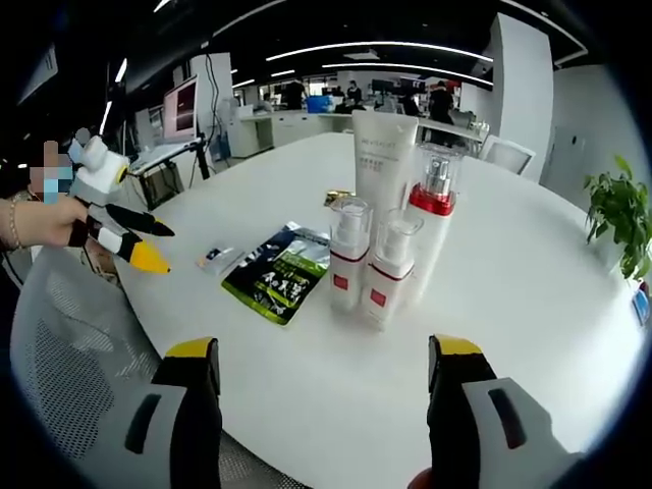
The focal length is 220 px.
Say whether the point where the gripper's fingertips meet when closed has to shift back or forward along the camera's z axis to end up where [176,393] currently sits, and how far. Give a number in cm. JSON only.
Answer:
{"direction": "back", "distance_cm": 7.5}

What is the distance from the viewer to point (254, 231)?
1.171ft

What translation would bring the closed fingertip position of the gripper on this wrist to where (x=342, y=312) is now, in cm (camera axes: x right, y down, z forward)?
(1.0, 1.7, 9.7)

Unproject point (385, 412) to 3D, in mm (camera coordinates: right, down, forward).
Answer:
(53, 142, 138)

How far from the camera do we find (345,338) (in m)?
0.201

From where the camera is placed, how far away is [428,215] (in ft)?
0.515

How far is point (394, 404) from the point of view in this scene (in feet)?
0.466

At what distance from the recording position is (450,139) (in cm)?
247.8

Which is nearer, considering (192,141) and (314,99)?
(192,141)

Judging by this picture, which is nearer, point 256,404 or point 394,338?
point 256,404

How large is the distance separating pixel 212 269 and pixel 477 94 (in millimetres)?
6035

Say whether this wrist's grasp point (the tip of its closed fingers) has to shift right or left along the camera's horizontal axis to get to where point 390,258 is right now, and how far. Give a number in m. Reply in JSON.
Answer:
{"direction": "right", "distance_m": 0.037}

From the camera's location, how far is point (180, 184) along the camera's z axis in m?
1.671

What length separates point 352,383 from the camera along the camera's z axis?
0.163m

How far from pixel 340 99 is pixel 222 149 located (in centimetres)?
229.2

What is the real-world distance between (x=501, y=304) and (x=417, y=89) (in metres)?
5.156

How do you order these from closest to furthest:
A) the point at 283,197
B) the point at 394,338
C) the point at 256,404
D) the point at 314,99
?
the point at 256,404
the point at 394,338
the point at 283,197
the point at 314,99

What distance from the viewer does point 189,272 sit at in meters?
0.282

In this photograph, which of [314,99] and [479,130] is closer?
[314,99]

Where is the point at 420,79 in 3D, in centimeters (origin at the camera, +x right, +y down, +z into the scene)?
(216.4, -368.6, 338.6)

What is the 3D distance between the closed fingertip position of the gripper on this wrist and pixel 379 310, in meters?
0.067

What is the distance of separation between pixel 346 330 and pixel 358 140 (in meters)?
0.184

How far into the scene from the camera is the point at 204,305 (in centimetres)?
23.6

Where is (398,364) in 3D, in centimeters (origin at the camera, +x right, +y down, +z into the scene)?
(7.2, 11.2, 17.3)

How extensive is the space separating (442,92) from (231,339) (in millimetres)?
4450

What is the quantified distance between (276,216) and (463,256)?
1.080 feet

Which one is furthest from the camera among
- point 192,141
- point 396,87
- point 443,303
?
point 396,87
